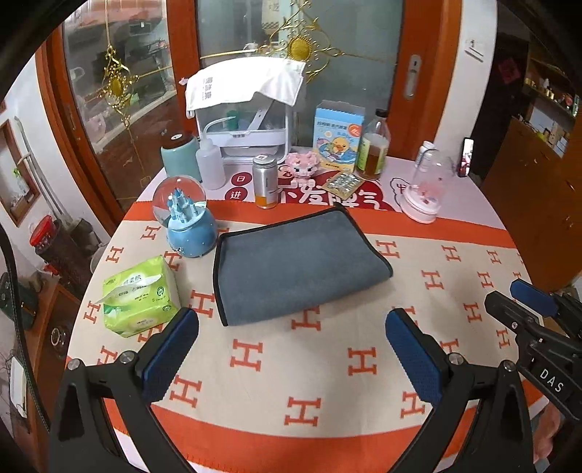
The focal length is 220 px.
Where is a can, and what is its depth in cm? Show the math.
Position in the image: (265, 179)
Endpoints: (253, 182), (277, 181)
Span in the image = sqrt((277 - 253)^2 + (182 - 181)^2) = 24 px
True span: about 5.0 cm
Depth = focal length * true span / span in the image = 220 * 5.0 / 24 = 45.8 cm
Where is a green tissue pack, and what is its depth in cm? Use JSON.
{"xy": [140, 299], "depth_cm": 28.2}
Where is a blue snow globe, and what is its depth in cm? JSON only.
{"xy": [178, 202], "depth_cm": 34.2}
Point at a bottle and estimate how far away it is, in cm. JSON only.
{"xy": [374, 143], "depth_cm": 48.9}
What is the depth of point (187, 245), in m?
0.373
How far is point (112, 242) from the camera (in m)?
0.428
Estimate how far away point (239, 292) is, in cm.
34.4
